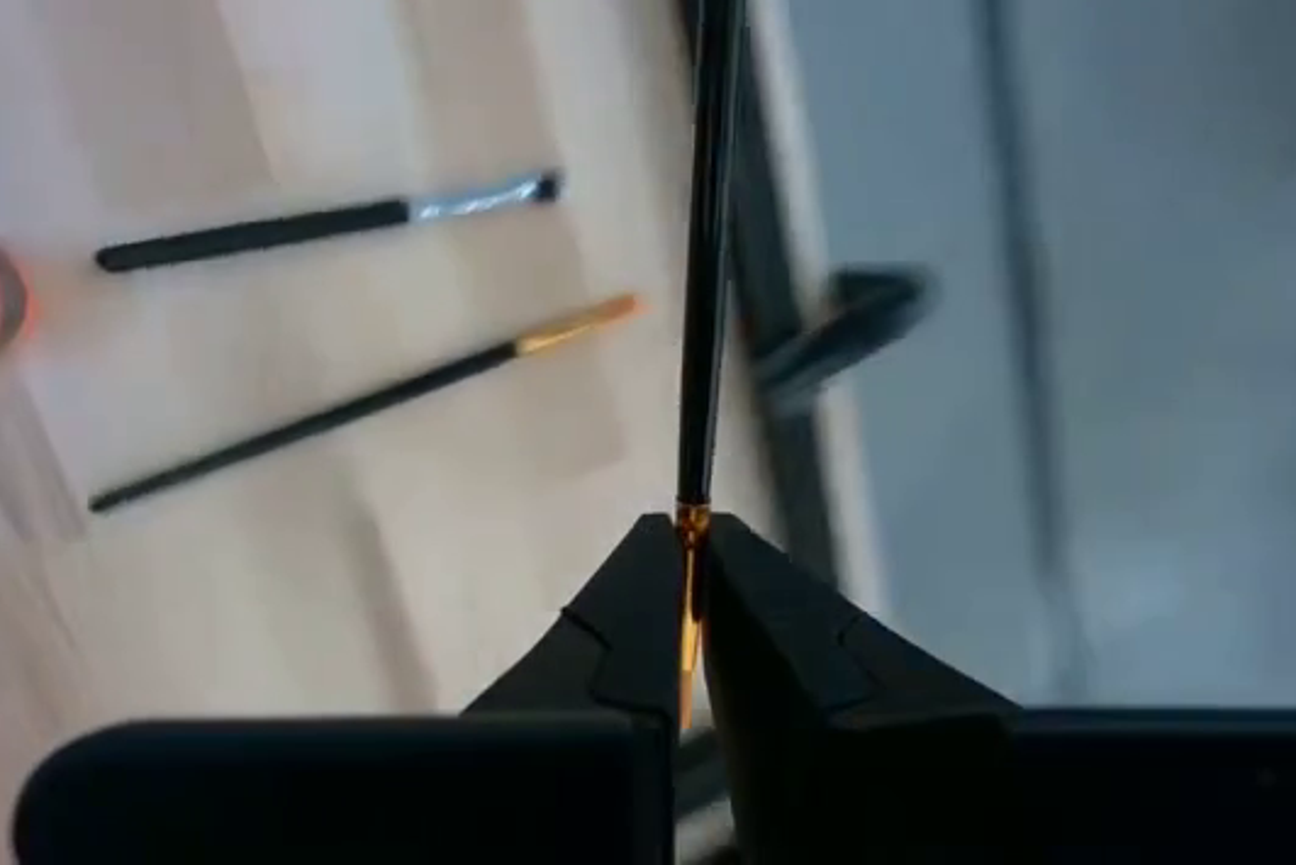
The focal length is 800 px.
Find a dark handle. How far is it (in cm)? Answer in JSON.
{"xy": [295, 230], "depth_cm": 22.9}
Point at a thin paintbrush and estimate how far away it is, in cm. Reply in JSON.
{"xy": [610, 313], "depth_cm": 27.4}
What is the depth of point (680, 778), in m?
0.29
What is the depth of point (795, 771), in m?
0.07
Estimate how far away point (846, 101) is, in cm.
130.3
